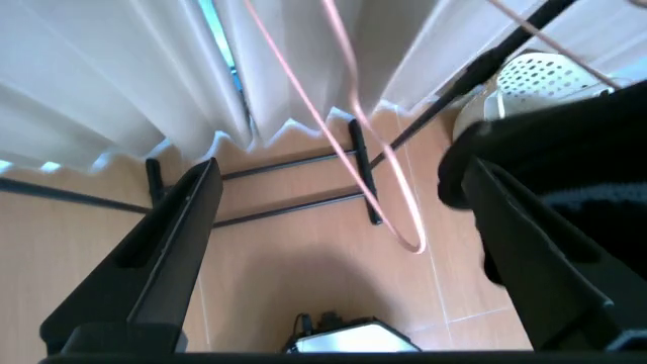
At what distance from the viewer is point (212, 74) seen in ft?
2.282

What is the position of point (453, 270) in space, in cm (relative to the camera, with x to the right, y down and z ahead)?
(49.8, 33.4, 123.8)

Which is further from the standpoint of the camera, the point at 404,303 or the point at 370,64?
the point at 404,303

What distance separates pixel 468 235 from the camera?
1267mm

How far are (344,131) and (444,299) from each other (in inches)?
28.85

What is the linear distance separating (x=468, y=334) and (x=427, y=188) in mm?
553

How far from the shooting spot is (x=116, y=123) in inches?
35.86

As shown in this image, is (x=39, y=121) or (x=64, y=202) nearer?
(x=39, y=121)

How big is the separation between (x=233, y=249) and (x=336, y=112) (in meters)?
0.641

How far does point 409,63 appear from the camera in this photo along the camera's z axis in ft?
3.350

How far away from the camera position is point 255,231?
3.955 ft

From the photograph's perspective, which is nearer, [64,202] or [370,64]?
[370,64]

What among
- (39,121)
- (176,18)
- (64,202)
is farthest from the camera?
(64,202)

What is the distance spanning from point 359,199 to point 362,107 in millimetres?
341

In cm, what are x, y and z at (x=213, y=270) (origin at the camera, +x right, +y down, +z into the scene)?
(-37.7, 31.5, 117.0)

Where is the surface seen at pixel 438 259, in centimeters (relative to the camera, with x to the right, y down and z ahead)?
(44.1, 29.2, 124.1)

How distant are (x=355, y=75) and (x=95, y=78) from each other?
648 mm

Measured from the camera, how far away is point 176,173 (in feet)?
3.989

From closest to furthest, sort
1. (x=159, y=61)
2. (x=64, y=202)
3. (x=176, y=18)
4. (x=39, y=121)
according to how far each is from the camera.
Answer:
(x=176, y=18) → (x=159, y=61) → (x=39, y=121) → (x=64, y=202)

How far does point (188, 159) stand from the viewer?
119.6 cm

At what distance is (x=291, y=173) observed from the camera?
1253 mm

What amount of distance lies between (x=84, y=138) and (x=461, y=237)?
134.3 centimetres

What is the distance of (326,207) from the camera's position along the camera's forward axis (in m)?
1.241
